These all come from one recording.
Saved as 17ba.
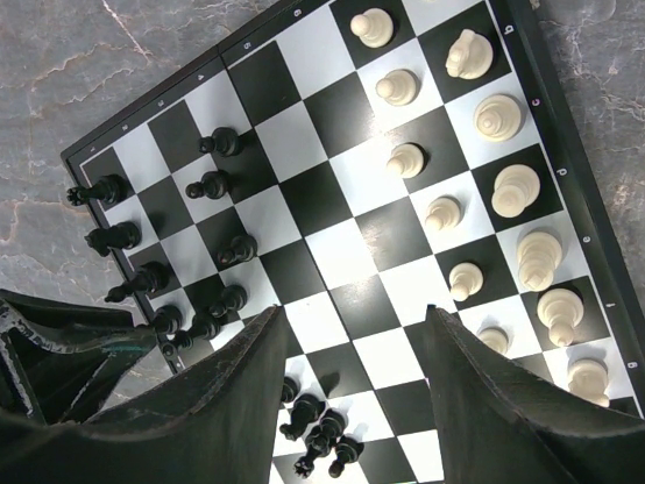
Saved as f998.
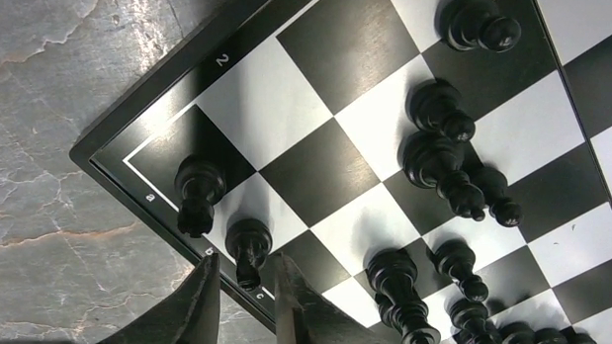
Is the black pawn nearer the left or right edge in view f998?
Right.
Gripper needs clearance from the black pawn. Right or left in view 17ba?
Right.
